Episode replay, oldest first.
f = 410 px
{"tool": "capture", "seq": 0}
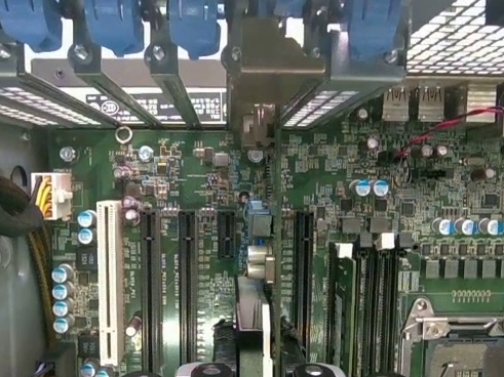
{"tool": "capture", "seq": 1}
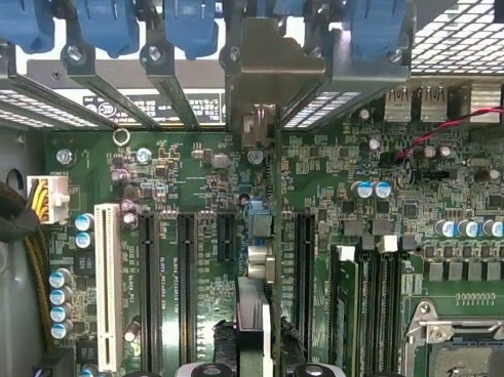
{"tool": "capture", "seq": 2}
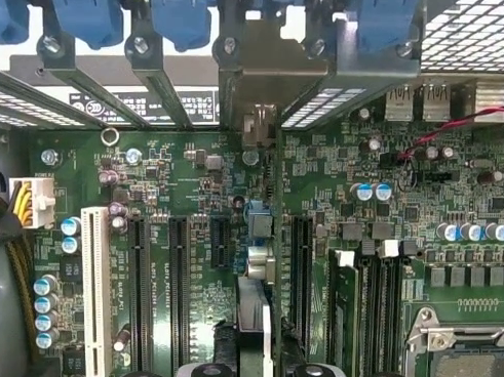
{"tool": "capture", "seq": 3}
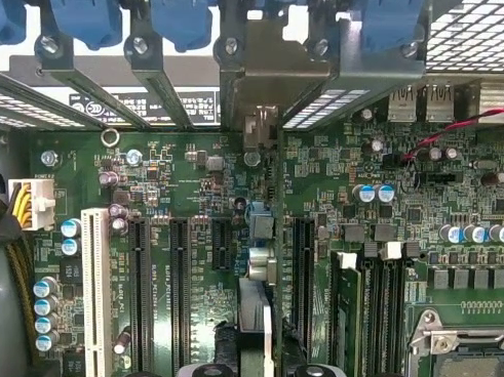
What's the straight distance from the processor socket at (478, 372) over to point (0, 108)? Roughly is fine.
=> approximately 10 in
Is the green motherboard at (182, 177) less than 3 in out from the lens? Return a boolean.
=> false
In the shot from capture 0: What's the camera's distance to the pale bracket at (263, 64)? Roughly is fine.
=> approximately 4 in
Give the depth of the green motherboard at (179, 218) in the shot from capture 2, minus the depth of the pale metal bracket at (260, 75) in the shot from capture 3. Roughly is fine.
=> 4 in
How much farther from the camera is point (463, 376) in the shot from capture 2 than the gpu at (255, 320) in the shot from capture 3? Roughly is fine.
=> 3 in
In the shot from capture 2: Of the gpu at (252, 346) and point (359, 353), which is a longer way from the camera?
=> point (359, 353)
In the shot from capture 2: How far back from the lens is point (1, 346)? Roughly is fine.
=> approximately 7 in
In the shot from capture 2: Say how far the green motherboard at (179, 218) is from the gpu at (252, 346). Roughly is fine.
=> approximately 3 in
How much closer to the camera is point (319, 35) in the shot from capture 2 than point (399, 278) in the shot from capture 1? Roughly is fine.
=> 5 in
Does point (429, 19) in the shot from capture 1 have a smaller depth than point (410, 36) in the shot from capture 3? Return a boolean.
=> false
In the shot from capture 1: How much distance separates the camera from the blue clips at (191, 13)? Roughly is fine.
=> approximately 4 in
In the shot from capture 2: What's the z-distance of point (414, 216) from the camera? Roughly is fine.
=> approximately 8 in
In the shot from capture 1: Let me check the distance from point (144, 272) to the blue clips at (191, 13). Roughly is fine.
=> approximately 6 in
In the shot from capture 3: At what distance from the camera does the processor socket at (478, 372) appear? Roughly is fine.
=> approximately 8 in
